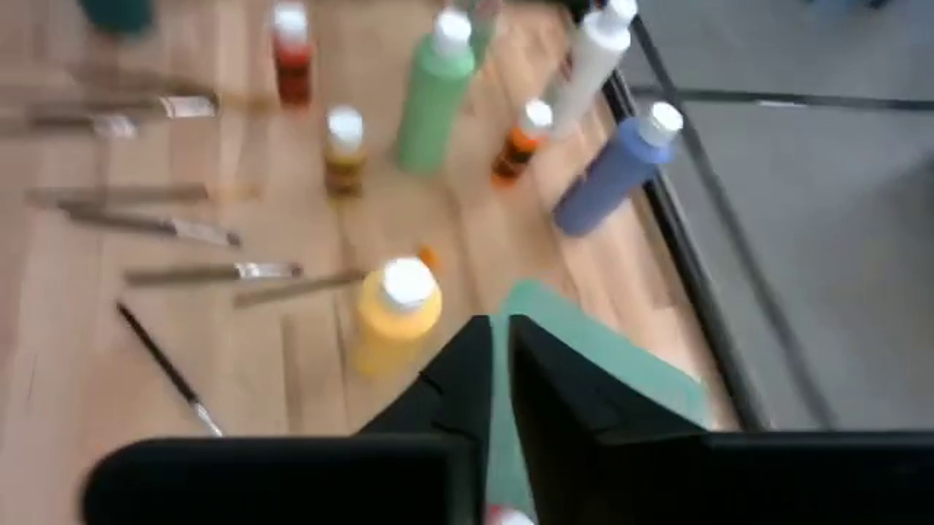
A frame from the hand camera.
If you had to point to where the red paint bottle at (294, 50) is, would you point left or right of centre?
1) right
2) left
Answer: 2)
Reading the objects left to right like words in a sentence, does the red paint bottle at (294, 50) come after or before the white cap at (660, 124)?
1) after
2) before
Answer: 2)
